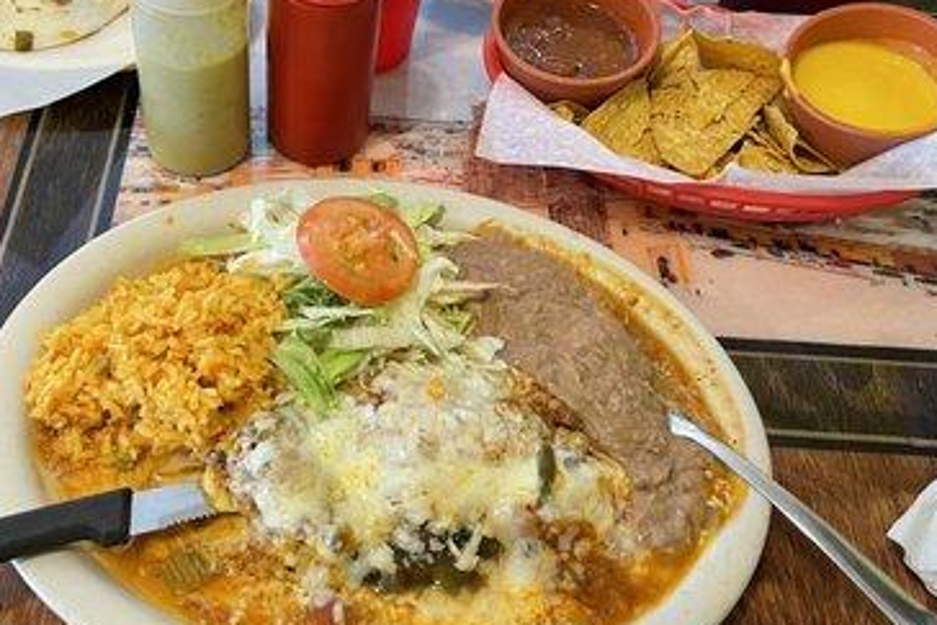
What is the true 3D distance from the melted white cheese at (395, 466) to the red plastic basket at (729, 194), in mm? about 218 millimeters
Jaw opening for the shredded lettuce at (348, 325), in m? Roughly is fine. about 0.09 meters
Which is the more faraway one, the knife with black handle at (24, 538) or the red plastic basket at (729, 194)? the red plastic basket
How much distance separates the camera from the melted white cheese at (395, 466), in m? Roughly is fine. about 0.61 meters
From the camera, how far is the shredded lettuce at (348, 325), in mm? about 660 millimeters
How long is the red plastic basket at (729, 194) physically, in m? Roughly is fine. about 0.20 meters
